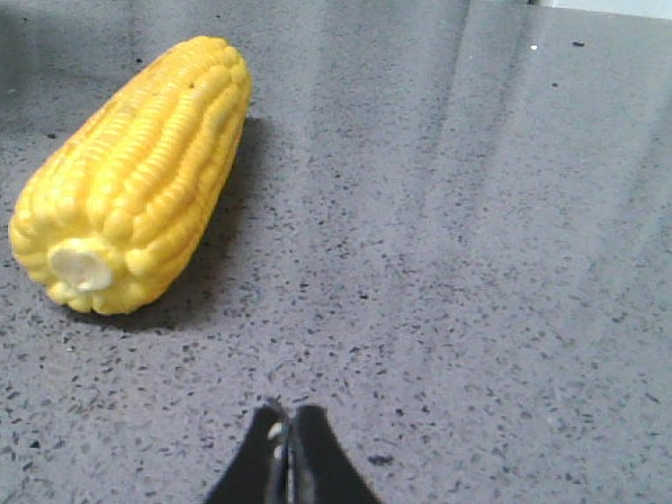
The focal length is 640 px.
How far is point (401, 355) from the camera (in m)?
0.195
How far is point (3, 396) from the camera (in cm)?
16.9
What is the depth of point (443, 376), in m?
0.190
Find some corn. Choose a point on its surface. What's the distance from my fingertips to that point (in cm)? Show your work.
Where the fingertips would meet: at (294, 451), depth ≈ 11.7 cm
Corn: at (135, 173), depth ≈ 18.0 cm
Forward = object depth - fingertip depth = 18.0 - 11.7 = 6.3 cm
Right of the fingertips ≈ -4.4 cm
Down from the fingertips ≈ -6.1 cm
Total distance = sqrt(forward^2 + right^2 + down^2) = sqrt(6.3^2 + (-4.4)^2 + (-6.1)^2) = 9.8 cm
